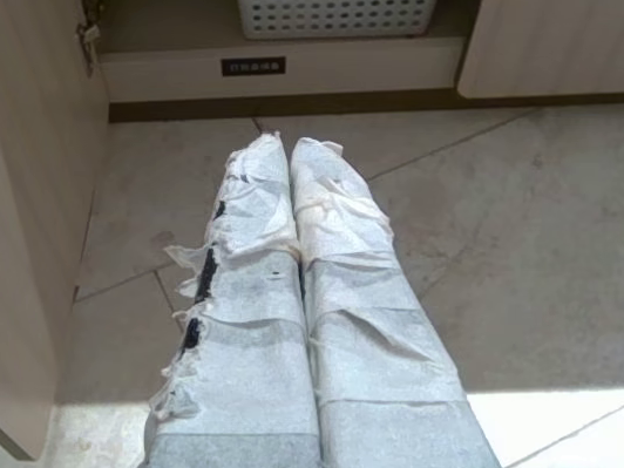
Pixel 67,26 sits 69.9 cm from the camera.
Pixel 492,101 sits 95.9 cm from the camera.
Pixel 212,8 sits 90.9 cm from the camera.
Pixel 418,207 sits 87.8 cm from the camera.
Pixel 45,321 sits 66.6 cm from the camera.
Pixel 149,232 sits 84.6 cm from the camera.
